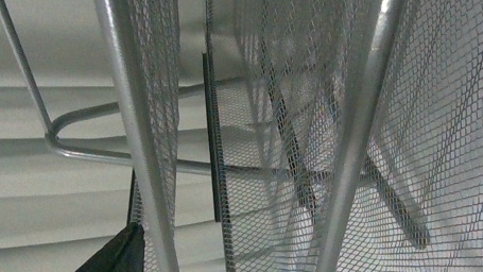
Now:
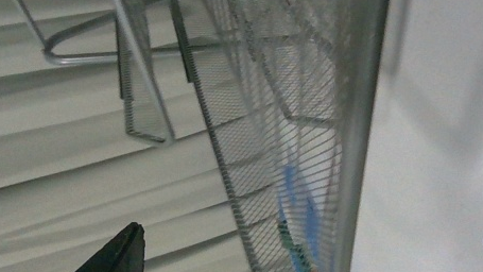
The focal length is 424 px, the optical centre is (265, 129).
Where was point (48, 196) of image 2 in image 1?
[30, 267]
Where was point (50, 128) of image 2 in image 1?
[45, 195]
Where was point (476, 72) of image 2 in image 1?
out of view
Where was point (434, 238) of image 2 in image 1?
out of view
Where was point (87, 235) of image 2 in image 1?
out of view
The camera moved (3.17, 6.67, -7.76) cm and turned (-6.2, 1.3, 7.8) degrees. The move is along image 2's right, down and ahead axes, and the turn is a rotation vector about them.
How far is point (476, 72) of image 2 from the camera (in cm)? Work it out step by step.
In image 1: out of view, so can't triangulate
Depth by eye: about 20.4 cm
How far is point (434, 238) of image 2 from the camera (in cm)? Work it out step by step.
In image 1: out of view, so can't triangulate
Depth by eye: about 29.5 cm
